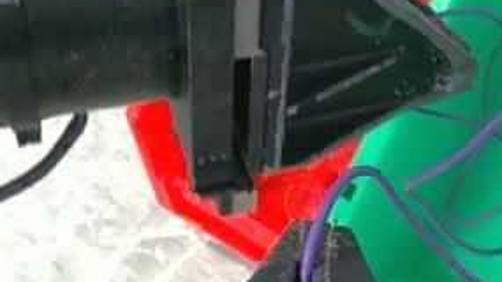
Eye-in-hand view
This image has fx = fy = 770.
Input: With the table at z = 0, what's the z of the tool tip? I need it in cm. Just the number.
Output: 21
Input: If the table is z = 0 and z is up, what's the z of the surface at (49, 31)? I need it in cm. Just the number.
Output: 23
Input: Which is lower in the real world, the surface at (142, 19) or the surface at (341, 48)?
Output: surface at (341, 48)
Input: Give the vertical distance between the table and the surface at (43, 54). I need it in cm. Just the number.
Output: 23
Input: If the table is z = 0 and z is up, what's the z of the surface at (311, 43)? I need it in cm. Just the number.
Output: 16
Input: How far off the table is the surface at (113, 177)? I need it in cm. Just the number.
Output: 0
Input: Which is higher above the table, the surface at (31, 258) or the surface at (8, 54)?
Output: surface at (8, 54)
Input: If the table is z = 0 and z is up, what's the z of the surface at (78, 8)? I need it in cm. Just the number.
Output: 23
